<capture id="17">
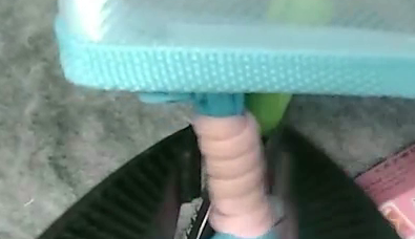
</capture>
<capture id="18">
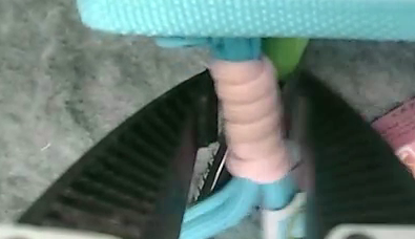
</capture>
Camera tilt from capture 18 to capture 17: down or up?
Up.
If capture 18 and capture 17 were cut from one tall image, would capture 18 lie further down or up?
Down.
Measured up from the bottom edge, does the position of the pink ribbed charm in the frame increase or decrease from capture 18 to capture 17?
Decrease.
